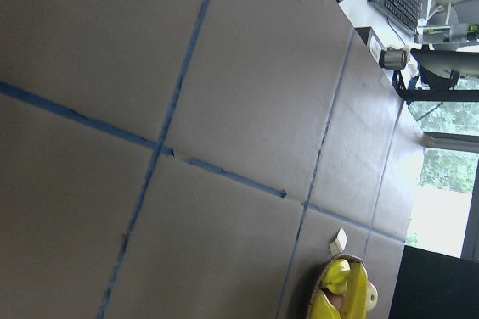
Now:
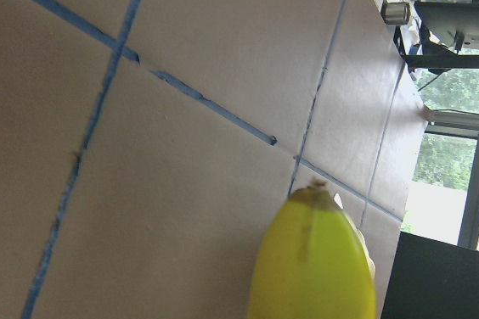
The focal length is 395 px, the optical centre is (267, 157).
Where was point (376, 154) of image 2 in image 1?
[378, 187]
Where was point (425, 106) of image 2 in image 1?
[424, 133]
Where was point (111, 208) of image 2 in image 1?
[152, 274]
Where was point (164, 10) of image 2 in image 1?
[193, 109]
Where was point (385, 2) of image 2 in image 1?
[383, 50]
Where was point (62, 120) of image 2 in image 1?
[116, 213]
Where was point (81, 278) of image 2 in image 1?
out of view
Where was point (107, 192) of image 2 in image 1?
[149, 262]
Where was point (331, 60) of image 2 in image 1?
[334, 114]
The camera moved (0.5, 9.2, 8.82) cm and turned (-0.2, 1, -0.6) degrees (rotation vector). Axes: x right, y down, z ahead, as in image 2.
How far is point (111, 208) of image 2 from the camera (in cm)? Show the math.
In image 1: (152, 274)
Lens distortion: small
Corrected for the turn = (152, 274) rotated by (0.2, -1, 0.6) degrees = (143, 272)
Disparity in y = 272 - 208 = 64 px
Pixels from centre = 272 - 157 = 115 px
Depth = (focal length * move down - pixels from centre * move ahead) / disparity = (395 * 9.2 - 115 * 8.82) / 64 = (3634 - 1014.3) / 64 = 2619.7 / 64 = 40.9 cm
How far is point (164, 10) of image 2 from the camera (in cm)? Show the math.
In image 1: (193, 109)
Lens distortion: small
Corrected for the turn = (193, 109) rotated by (0.2, -1, 0.6) degrees = (186, 107)
Disparity in y = 107 - 10 = 97 px
Pixels from centre = 107 - 157 = -50 px
Depth = (focal length * move down - pixels from centre * move ahead) / disparity = (395 * 9.2 - (-50) * 8.82) / 97 = (3634 - (-441)) / 97 = 4075 / 97 = 42.0 cm
